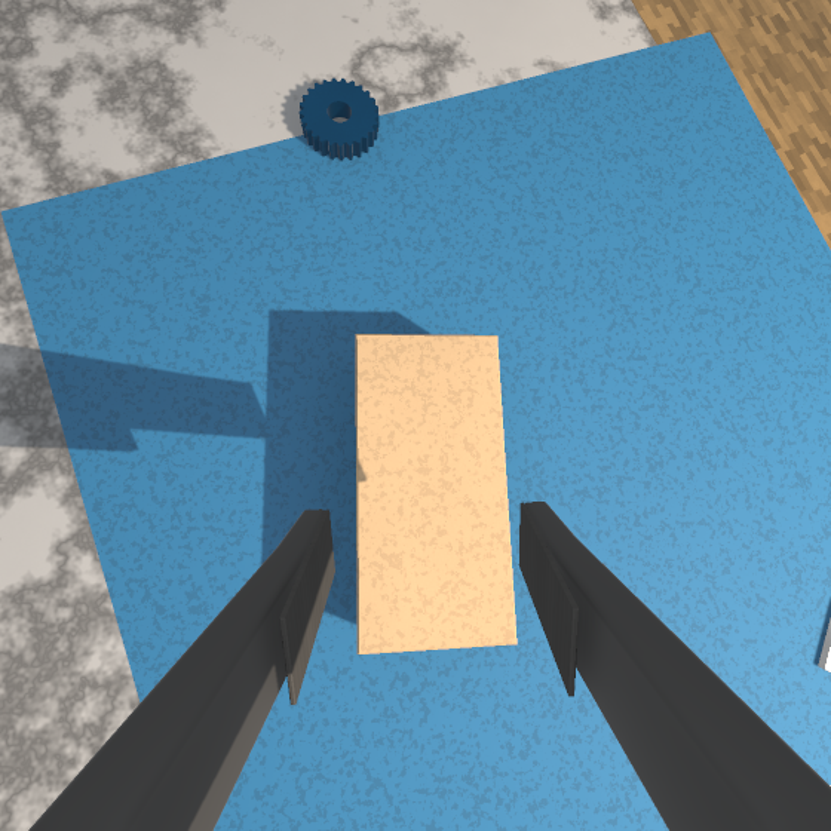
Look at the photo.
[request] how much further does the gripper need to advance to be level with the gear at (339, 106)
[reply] That'd be 155mm.
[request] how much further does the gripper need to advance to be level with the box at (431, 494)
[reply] That'd be 47mm.
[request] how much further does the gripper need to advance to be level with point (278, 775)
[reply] That'd be 30mm.
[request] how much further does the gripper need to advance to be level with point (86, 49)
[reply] That'd be 161mm.
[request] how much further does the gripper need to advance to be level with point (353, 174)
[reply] That'd be 148mm.
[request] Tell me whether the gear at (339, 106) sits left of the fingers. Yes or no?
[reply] Yes.
